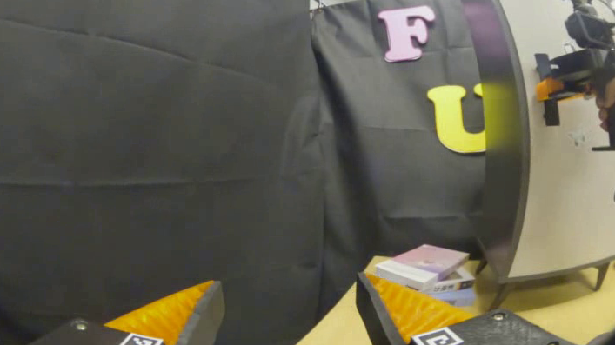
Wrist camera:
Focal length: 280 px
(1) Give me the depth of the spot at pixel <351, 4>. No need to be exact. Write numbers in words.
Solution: One hundred thirty-two centimetres.
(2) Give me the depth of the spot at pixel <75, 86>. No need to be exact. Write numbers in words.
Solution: Forty-four centimetres.
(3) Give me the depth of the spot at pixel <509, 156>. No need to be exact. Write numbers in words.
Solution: Forty-nine centimetres.
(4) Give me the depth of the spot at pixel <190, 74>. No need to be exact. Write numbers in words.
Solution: Seventy-three centimetres.
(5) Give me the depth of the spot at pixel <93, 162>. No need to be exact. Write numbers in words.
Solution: Fifty centimetres.
